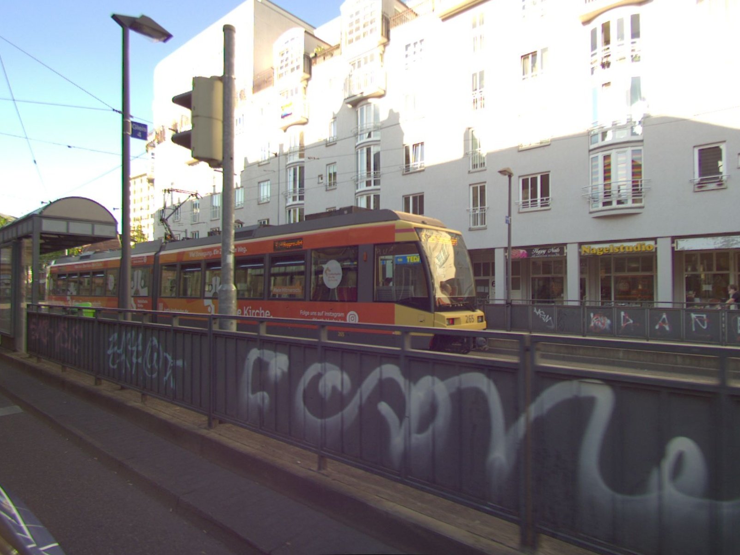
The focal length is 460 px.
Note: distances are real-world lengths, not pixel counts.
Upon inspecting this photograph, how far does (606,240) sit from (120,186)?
1774cm

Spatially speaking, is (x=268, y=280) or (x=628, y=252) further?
(x=628, y=252)

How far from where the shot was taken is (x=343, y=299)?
433 inches

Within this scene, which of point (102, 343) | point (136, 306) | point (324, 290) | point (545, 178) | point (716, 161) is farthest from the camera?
point (545, 178)

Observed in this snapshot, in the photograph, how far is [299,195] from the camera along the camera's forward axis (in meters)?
30.5

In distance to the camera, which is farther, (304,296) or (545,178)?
(545,178)

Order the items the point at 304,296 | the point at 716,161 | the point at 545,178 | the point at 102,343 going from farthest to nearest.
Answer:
the point at 545,178
the point at 716,161
the point at 304,296
the point at 102,343

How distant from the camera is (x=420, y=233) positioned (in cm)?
987

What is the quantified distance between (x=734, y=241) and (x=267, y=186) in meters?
27.4

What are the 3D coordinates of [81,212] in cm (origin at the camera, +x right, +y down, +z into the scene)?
(-555, -122, 896)

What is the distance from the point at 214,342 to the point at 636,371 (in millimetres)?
11281

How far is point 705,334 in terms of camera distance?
384 inches

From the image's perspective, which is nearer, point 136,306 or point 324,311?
point 324,311

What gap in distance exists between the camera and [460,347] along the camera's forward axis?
9.55m

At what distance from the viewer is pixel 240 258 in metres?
13.6

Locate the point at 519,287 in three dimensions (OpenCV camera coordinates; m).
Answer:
(7.73, 0.50, 23.82)

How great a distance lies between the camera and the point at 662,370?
8419 mm

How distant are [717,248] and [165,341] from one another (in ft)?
62.1

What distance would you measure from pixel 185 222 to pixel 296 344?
32984mm

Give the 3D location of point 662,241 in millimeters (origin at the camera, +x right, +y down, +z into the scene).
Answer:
(10878, -1303, 16990)

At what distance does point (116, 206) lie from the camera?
5.56m

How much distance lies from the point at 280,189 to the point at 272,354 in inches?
884

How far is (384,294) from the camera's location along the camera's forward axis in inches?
400
